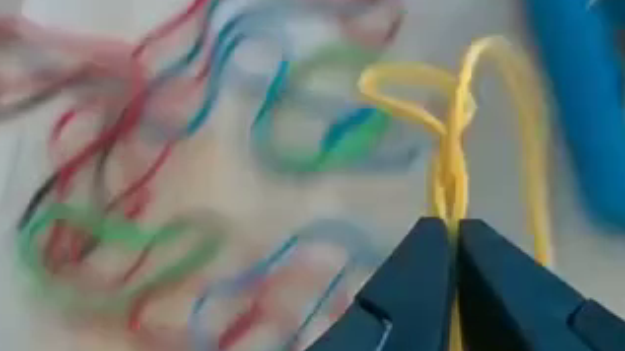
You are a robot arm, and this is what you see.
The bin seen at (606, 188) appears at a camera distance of 21.9 centimetres.
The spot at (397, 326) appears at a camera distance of 6.9 centimetres.
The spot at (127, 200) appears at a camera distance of 26.0 centimetres.
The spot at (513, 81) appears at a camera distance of 27.6 centimetres.
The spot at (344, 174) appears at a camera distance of 26.0 centimetres.
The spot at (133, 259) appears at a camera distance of 24.9 centimetres.
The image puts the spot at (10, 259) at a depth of 25.2 centimetres.
